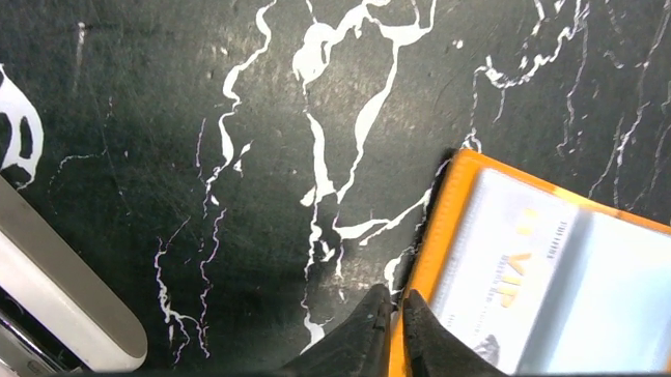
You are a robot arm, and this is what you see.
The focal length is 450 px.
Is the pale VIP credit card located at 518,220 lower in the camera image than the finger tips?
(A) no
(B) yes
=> A
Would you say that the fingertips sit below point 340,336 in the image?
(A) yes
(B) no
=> B
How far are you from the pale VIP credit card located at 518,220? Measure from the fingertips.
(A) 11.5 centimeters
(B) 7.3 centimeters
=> B
